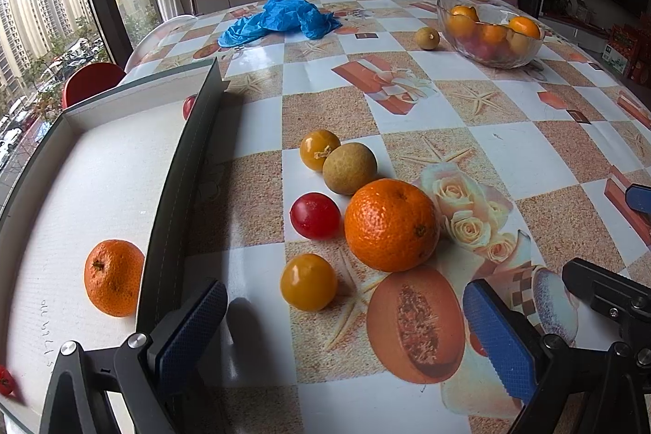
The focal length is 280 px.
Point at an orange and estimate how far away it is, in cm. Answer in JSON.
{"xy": [390, 226], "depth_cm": 9.9}
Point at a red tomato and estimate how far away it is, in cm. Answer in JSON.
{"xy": [313, 213], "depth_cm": 12.2}
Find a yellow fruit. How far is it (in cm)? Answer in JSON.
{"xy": [349, 168], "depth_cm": 13.2}
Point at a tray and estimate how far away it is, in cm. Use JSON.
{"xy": [114, 168], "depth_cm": 17.0}
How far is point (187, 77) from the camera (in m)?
0.208
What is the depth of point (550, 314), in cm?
9.8
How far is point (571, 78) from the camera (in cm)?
24.1
